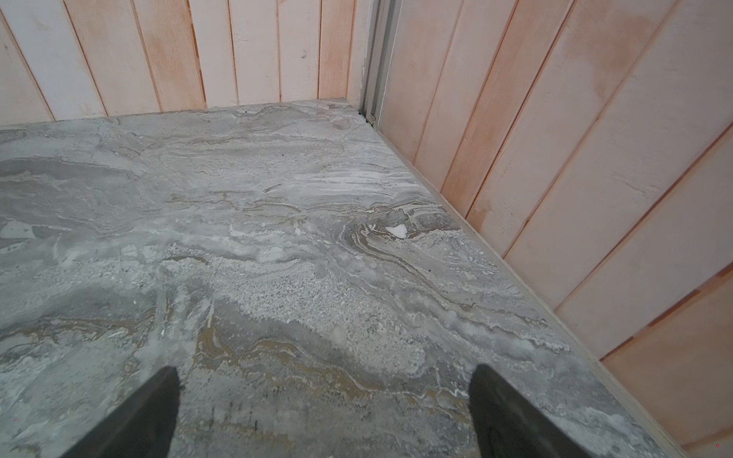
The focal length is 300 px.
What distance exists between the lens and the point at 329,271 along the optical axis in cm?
26.5

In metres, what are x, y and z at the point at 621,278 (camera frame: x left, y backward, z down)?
(-0.211, -0.290, 0.037)

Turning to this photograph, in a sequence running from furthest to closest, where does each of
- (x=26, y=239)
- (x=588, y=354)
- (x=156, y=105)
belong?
(x=156, y=105)
(x=588, y=354)
(x=26, y=239)

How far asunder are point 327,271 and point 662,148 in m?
0.265

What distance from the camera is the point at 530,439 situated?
76 millimetres

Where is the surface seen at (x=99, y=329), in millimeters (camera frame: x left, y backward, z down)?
(191, -193, 68)

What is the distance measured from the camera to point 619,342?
302 mm

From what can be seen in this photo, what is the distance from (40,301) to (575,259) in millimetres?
458

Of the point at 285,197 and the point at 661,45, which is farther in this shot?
the point at 285,197

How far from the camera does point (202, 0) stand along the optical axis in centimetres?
35.6

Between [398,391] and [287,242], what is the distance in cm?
14.7

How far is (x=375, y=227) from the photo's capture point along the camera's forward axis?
1.031ft

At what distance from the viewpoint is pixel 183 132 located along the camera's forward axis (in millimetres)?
377

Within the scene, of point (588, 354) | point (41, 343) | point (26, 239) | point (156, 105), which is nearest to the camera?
point (41, 343)

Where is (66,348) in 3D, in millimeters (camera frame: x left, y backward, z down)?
(205, -181, 77)

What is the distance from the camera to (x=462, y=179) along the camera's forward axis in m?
0.421

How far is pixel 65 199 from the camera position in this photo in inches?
10.38

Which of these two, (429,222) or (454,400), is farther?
(429,222)

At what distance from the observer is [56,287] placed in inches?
8.08

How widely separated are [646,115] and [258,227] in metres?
0.326

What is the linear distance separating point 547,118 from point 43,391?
0.446m

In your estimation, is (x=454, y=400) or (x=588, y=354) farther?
(x=588, y=354)

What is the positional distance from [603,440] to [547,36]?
0.301m
